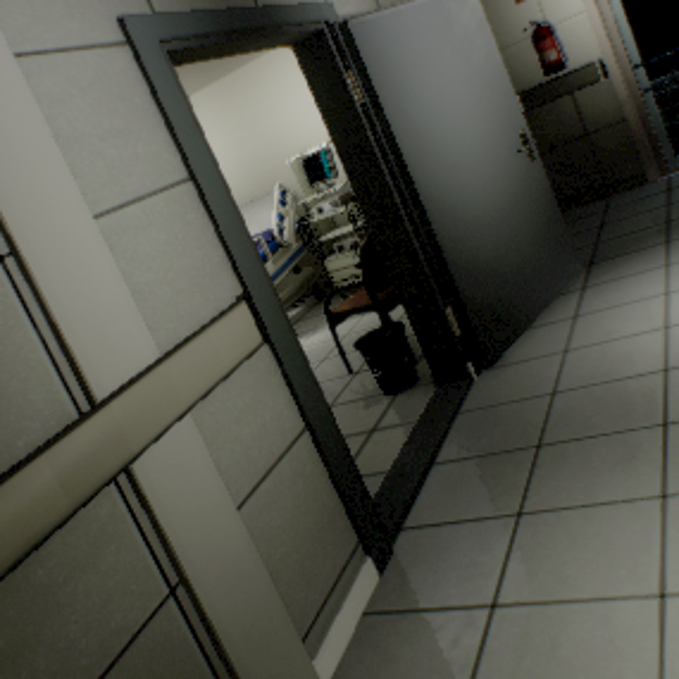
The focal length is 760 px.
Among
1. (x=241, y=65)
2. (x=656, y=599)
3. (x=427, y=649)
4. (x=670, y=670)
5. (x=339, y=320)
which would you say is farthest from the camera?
(x=241, y=65)

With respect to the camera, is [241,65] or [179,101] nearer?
[179,101]

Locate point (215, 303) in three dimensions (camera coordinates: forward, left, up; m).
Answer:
(2.50, 0.42, 0.12)

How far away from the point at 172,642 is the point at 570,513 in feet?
4.97

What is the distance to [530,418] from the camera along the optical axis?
3.66 metres

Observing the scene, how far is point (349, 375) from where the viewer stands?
538cm

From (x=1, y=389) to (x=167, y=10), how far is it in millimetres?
1643

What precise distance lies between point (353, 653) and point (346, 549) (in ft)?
1.20

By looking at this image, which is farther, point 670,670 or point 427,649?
point 427,649

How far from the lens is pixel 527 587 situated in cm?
255

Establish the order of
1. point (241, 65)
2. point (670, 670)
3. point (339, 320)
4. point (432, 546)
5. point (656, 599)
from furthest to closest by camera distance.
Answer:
point (241, 65), point (339, 320), point (432, 546), point (656, 599), point (670, 670)

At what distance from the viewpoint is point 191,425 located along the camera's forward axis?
2207 millimetres

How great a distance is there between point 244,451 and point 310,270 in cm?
565

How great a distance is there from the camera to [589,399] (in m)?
3.60

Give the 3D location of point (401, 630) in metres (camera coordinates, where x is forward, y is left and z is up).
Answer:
(2.59, -0.19, -0.95)

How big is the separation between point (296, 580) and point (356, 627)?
0.34 meters

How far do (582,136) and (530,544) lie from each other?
17.2 ft

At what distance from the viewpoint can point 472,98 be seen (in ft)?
15.2

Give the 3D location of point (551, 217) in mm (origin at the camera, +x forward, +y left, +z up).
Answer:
(5136, -1363, 813)

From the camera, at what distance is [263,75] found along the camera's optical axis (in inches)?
310

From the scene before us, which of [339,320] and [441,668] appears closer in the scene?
[441,668]

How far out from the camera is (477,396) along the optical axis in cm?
413

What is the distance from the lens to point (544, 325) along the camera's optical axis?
4734 mm
